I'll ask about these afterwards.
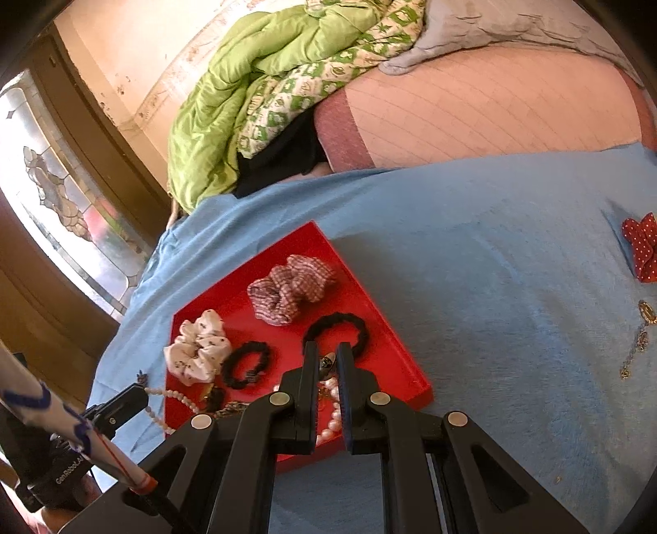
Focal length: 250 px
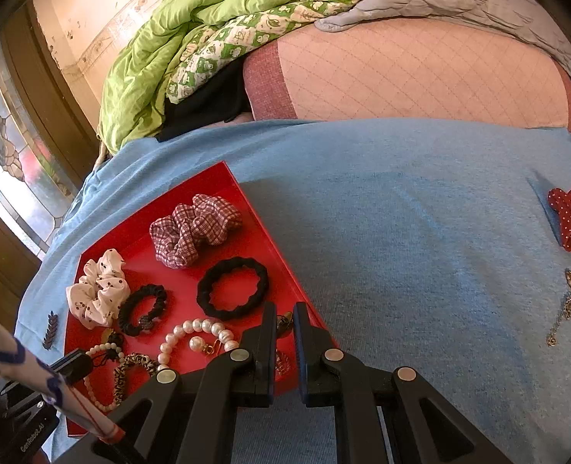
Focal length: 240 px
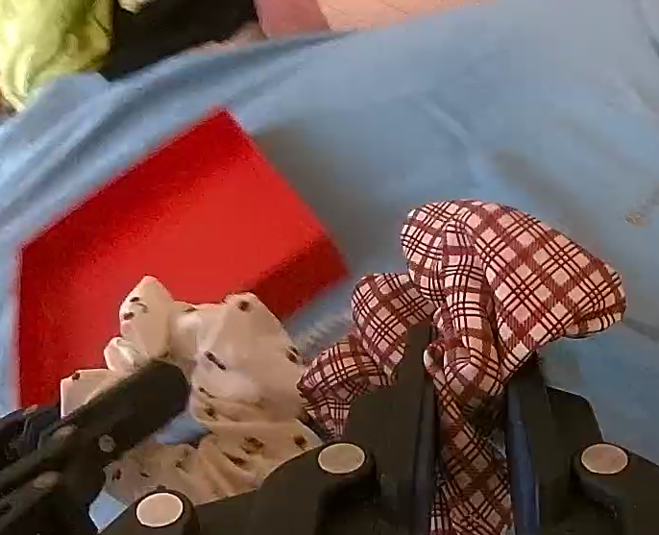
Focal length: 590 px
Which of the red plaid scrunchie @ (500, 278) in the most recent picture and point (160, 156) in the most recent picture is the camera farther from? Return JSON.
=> {"answer": "point (160, 156) in the most recent picture"}
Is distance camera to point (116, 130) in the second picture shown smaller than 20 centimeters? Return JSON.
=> {"answer": false}
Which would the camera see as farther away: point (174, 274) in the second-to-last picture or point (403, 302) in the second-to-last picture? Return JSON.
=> {"answer": "point (174, 274) in the second-to-last picture"}
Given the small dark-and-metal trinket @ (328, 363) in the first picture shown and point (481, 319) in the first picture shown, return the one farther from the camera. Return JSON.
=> {"answer": "point (481, 319) in the first picture shown"}
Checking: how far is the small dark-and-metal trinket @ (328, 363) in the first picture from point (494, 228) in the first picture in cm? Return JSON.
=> {"answer_cm": 21.1}
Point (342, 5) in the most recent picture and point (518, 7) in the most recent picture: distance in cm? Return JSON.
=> {"answer_cm": 20.8}
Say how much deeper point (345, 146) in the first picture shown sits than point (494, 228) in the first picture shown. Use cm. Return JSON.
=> {"answer_cm": 20.9}
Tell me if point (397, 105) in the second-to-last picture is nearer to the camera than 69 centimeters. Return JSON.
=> {"answer": true}
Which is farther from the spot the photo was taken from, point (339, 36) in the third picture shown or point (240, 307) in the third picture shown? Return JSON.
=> {"answer": "point (339, 36) in the third picture shown"}
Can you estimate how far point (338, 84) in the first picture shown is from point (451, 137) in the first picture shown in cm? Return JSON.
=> {"answer_cm": 22.0}
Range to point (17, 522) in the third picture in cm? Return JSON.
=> {"answer_cm": 11.1}
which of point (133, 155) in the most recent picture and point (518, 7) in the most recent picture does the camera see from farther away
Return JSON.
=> {"answer": "point (133, 155) in the most recent picture"}
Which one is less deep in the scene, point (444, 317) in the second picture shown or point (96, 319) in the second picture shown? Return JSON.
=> {"answer": "point (444, 317) in the second picture shown"}
